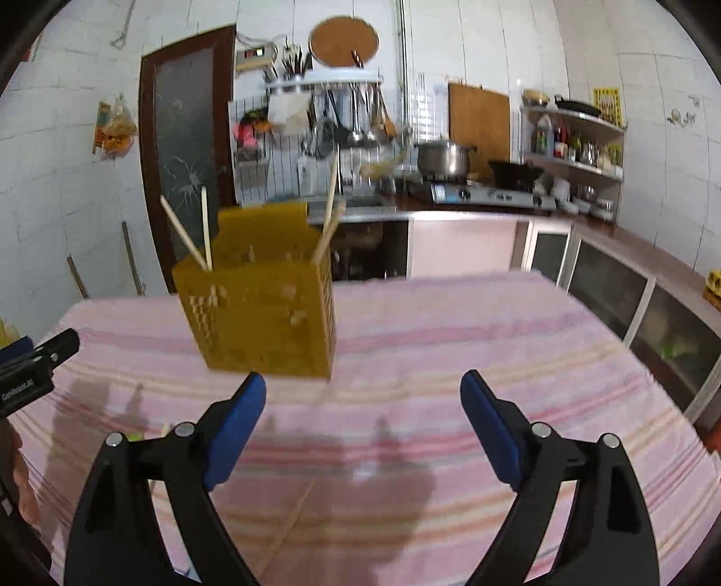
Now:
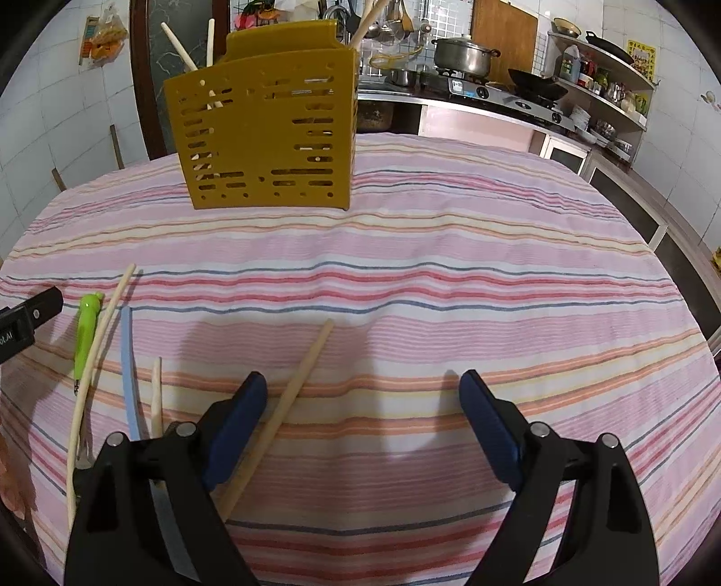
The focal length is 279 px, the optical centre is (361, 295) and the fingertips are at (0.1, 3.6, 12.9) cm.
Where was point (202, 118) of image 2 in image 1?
[207, 307]
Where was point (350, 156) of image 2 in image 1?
[325, 342]
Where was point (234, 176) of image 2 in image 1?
[237, 353]
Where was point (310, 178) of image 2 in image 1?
[296, 360]
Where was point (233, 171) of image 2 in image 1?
[236, 349]
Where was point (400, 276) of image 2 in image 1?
[365, 445]
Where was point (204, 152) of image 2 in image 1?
[212, 332]
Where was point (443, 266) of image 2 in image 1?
[398, 433]
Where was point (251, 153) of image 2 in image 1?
[248, 338]
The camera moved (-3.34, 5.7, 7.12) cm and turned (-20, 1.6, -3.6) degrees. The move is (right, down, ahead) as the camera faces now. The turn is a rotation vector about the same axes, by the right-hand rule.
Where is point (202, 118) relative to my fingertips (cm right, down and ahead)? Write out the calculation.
Same point in image 1: (207, 307)
Lens distortion: too large to triangulate
Depth by eye ≈ 15.6 cm
Right of the camera ≈ -12.3 cm
Down from the camera ≈ -13.7 cm
From the fingertips = (right, down, depth) − fingertips = (-12.3, -13.7, 15.6) − (0.1, 3.6, 12.9) = (-12.4, -17.3, 2.7) cm
Would the fingertips close on that exact spot? no
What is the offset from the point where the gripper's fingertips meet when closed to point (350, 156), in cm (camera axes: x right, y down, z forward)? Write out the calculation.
Same point in image 1: (325, 342)
Lens distortion: too large to triangulate
Depth by eye ≈ 19.0 cm
Right of the camera ≈ -0.8 cm
Down from the camera ≈ -10.5 cm
From the fingertips = (right, down, depth) − fingertips = (-0.8, -10.5, 19.0) − (0.1, 3.6, 12.9) = (-0.9, -14.1, 6.1) cm
Would the fingertips close on that exact spot? no
